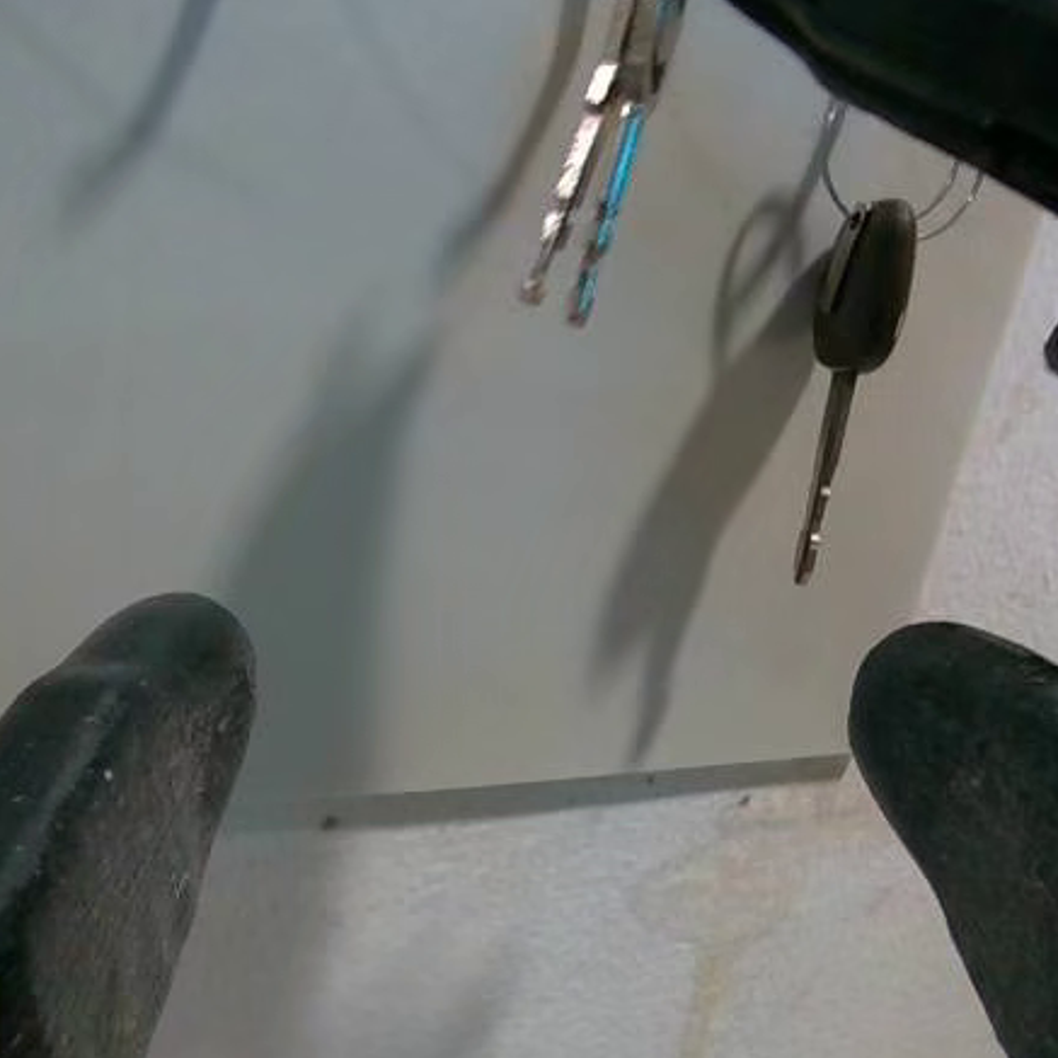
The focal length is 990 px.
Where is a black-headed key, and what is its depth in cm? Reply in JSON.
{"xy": [865, 282], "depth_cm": 19.0}
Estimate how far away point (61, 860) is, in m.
0.06
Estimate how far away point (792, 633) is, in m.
0.25
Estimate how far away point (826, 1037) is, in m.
0.33
